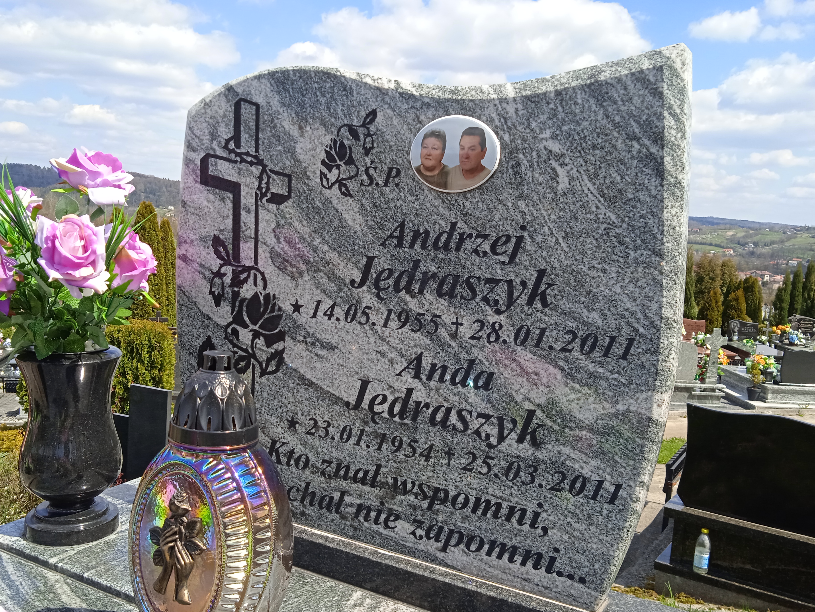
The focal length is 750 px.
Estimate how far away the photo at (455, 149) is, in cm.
104.6
